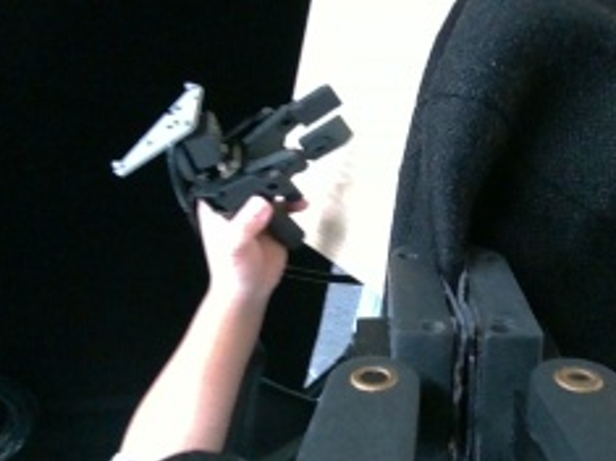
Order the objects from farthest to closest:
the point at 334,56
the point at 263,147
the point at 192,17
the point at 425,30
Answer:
1. the point at 192,17
2. the point at 334,56
3. the point at 263,147
4. the point at 425,30

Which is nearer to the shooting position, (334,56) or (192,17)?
(334,56)

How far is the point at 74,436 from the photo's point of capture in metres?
1.466

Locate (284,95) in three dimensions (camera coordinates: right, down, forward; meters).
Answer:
(-0.048, -0.311, 1.349)

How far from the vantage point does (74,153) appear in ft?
4.083

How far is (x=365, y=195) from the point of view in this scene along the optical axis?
0.520 metres

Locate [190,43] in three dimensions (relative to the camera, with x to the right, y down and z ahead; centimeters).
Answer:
(-23.9, -39.1, 125.3)

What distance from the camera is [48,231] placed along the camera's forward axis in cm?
128.1

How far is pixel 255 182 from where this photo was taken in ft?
1.510

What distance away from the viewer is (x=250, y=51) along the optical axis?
129.6 cm

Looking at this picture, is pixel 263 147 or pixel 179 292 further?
pixel 179 292

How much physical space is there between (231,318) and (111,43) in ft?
2.901

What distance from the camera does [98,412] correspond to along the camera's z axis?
1471 millimetres

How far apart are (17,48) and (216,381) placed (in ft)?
2.985

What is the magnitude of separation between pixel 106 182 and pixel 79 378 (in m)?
0.486

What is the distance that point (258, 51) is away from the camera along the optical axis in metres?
1.301

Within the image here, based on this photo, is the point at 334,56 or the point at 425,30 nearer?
the point at 425,30

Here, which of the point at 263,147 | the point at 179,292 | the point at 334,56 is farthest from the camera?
the point at 179,292

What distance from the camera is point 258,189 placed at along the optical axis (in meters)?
0.464

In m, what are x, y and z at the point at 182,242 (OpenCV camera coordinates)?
(-0.286, 0.029, 1.389)

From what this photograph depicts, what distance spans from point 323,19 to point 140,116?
0.728m

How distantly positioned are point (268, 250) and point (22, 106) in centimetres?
87.6

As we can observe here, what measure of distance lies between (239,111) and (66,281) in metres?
0.533
